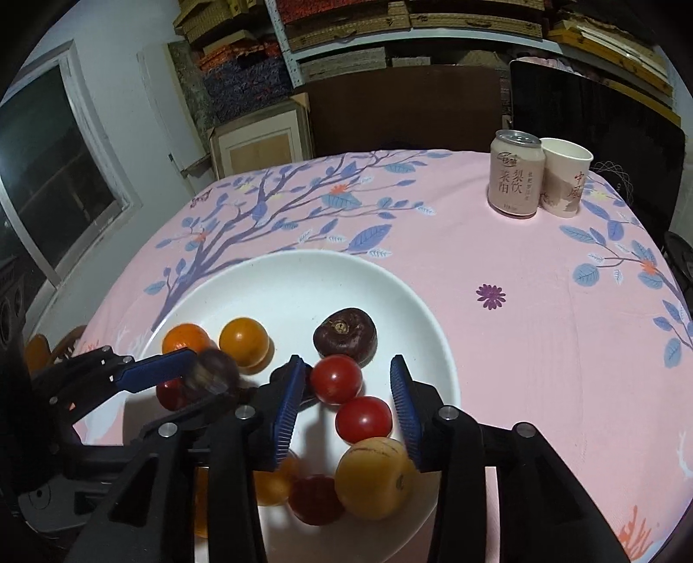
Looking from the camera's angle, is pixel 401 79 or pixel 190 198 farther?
pixel 190 198

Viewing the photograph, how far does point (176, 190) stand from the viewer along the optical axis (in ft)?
3.790

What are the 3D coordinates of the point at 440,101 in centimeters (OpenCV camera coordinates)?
(36.6, -77.7, 81.0)

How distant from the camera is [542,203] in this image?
0.835ft

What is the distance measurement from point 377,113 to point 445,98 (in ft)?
0.969

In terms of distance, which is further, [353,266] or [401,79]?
[401,79]

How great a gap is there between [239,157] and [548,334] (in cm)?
149.0

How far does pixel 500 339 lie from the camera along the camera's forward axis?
0.564 ft

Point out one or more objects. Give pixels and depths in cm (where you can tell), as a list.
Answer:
- pink tablecloth (519, 269): 20.8 cm
- window (47, 173)
- dark purple fruit (215, 372): 13.5 cm
- can (516, 179): 22.1 cm

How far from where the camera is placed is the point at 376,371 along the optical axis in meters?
0.171

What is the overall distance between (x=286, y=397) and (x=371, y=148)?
119.0 centimetres

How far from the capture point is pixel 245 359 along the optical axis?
0.176 meters

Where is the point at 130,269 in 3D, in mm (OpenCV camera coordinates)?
(-408, -50, 374)

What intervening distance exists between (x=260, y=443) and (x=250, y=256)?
0.875 feet

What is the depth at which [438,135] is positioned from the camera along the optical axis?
91.7 centimetres

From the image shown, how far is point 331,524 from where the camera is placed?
4.33 inches

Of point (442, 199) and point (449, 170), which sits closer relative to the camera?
point (442, 199)

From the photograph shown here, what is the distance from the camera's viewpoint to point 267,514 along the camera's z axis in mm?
118
